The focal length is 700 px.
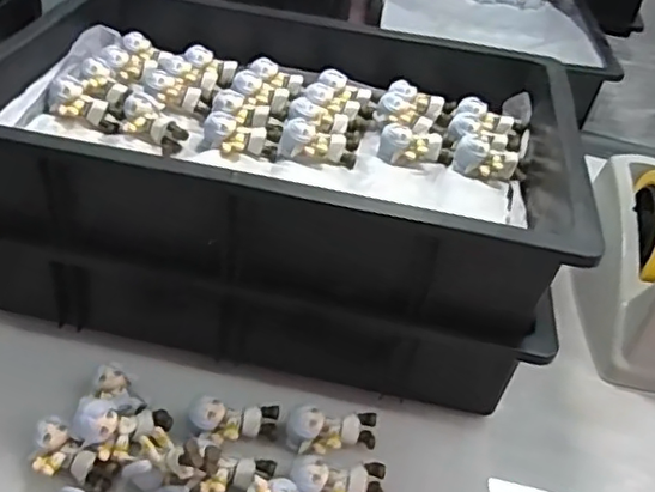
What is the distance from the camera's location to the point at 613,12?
128.8 cm

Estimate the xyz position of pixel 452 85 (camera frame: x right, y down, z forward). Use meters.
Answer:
(0.120, -0.155, 0.695)

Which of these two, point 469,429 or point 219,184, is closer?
point 219,184

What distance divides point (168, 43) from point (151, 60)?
1.77 inches

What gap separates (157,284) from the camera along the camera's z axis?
54.2cm

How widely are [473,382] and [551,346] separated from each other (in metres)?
0.065

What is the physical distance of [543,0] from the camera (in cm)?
116.7

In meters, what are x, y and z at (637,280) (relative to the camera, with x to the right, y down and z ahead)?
(0.254, 0.029, 0.588)

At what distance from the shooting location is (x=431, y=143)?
0.598 meters

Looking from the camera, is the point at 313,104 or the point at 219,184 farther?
the point at 313,104

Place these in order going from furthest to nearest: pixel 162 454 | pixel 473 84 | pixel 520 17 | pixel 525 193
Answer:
pixel 520 17 → pixel 473 84 → pixel 525 193 → pixel 162 454

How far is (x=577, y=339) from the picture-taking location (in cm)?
61.2

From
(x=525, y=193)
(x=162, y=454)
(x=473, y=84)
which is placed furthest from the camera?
(x=473, y=84)

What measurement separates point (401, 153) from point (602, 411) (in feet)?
0.854

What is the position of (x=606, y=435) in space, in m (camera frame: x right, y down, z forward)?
(0.212, 0.144, 0.537)

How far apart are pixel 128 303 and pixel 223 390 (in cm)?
10.7

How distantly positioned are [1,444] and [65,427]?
0.053 metres

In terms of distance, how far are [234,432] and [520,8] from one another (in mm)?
940

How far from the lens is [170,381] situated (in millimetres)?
521

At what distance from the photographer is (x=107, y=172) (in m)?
0.464

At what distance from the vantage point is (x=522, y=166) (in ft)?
1.969

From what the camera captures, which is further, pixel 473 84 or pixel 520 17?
pixel 520 17

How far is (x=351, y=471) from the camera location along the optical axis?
0.453 m
